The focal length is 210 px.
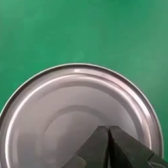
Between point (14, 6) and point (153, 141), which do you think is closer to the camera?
point (153, 141)

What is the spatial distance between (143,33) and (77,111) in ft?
0.214

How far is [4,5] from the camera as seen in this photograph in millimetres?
147

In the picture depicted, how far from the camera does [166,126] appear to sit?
0.131 metres

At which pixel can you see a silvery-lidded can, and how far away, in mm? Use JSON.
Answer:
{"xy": [67, 121], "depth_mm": 130}

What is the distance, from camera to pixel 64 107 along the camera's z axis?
13.0 centimetres

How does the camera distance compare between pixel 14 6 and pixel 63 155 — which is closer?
pixel 63 155

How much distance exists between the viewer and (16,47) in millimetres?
143

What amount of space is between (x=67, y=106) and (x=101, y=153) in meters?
0.061

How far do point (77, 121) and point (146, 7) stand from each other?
0.280ft

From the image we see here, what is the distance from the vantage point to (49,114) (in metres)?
0.130

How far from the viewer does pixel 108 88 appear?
12.9 cm

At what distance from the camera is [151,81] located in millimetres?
134

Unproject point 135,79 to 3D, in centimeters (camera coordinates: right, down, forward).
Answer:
(3.2, -0.3, 13.5)

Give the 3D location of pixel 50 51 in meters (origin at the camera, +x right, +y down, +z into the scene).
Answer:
(-0.021, -0.021, 0.141)

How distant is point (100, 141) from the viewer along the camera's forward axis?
0.084m
